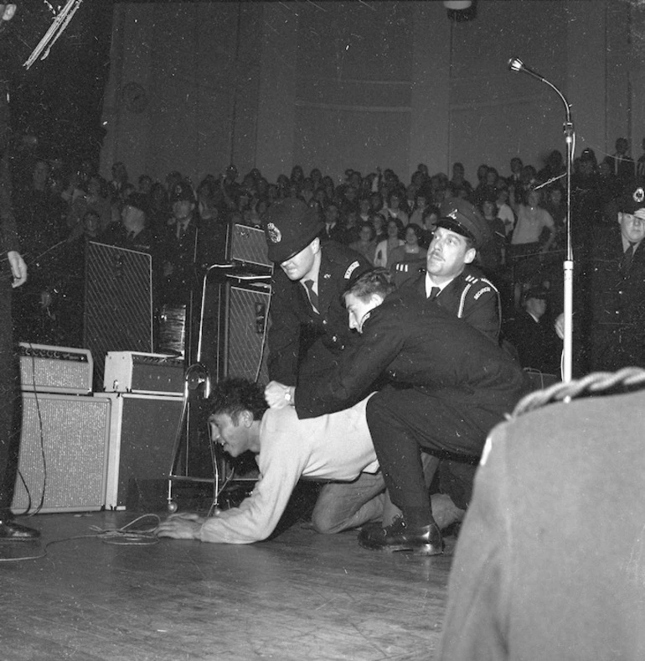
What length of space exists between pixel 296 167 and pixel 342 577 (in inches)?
324

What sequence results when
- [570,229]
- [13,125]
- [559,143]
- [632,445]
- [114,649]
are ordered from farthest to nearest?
1. [559,143]
2. [13,125]
3. [570,229]
4. [114,649]
5. [632,445]

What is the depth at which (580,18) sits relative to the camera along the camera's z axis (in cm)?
1017

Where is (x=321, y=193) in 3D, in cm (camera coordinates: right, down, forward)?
(-1, -150, 895)

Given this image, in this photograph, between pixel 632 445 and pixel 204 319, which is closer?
pixel 632 445

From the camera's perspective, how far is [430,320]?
254 centimetres

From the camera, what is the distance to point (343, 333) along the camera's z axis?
3.17m

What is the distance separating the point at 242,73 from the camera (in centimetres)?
1121

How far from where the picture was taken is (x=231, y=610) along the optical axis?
1631 millimetres

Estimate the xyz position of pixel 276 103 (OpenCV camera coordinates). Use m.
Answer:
(-0.65, -3.16, 11.38)

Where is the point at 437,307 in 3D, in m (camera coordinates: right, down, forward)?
(0.37, -0.07, 2.65)

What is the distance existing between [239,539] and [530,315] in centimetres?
342

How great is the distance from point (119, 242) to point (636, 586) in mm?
6776

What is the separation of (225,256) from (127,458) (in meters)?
1.02

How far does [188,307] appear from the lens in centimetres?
405

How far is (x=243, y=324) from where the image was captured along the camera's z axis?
151 inches

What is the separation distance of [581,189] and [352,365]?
4.46 metres

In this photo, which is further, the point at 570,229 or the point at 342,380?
the point at 570,229

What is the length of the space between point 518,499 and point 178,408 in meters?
3.64

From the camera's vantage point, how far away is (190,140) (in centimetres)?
1055

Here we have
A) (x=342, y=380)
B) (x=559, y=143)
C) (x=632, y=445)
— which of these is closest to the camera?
(x=632, y=445)

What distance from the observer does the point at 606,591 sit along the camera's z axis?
0.39m

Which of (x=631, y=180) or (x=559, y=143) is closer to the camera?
(x=631, y=180)
